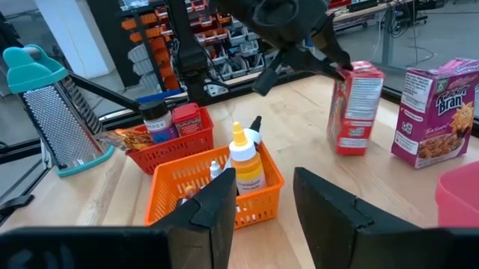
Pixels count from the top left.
Should the end effector go left or right so it's aligned with the pink bran carton @ (433, 112)?
=> right
How far forward, along the gripper's axis, is the pink bran carton @ (433, 112) from the tips of the jaws?
=> ~16.4 cm
How close are the fingertips to the yellow-capped bottle @ (245, 166), distance-wise?
=> ~15.4 cm
I need the approach-axis distance from the fingertips to the red cereal carton @ (357, 108).
=> ~21.0 cm
Left of the end effector or right of it, where's the red cereal carton @ (357, 108)?
=> right
